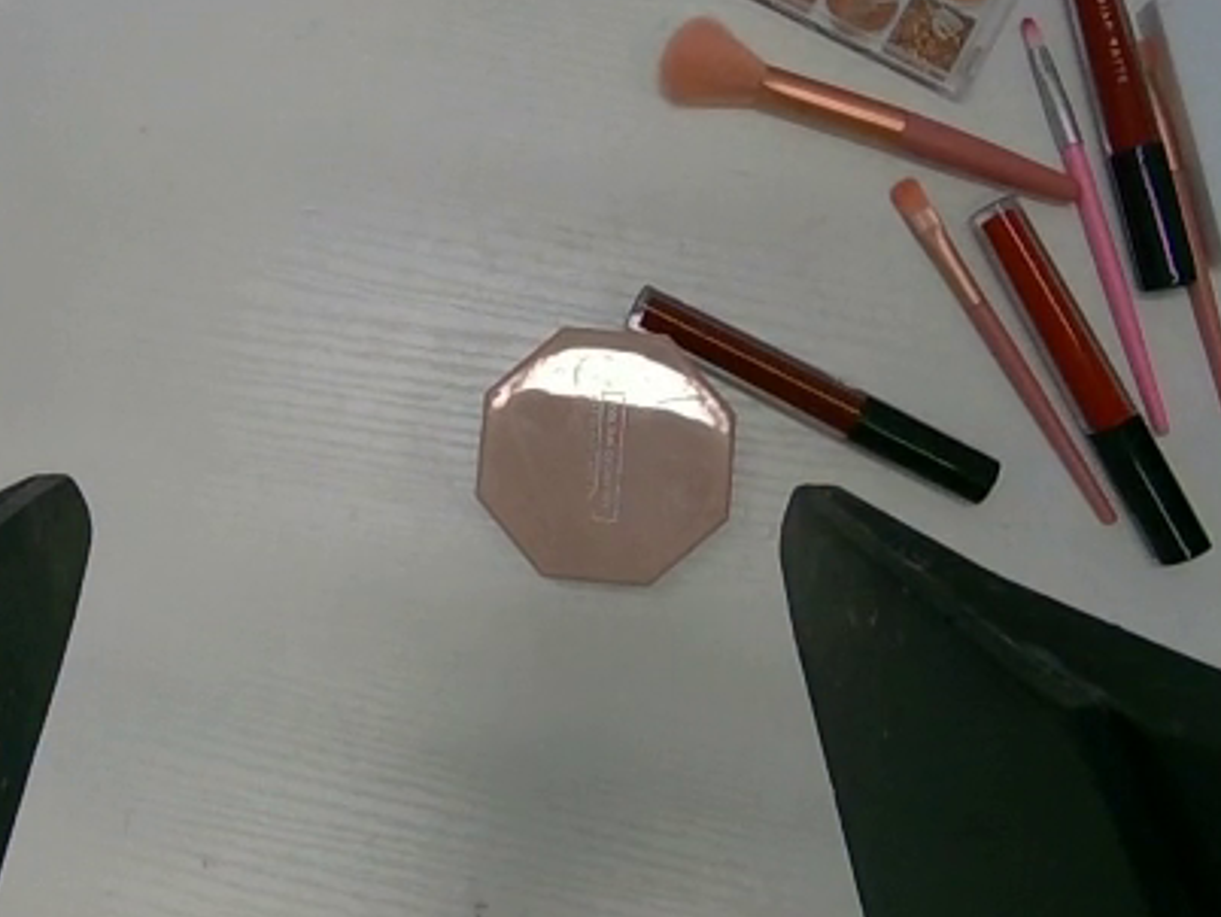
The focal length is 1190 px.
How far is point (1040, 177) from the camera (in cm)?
31.6
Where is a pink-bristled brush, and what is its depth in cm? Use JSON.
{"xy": [709, 71], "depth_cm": 32.8}
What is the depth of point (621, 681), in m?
0.314
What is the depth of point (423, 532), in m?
0.324
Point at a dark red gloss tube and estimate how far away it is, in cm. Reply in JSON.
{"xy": [1146, 487], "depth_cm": 30.1}
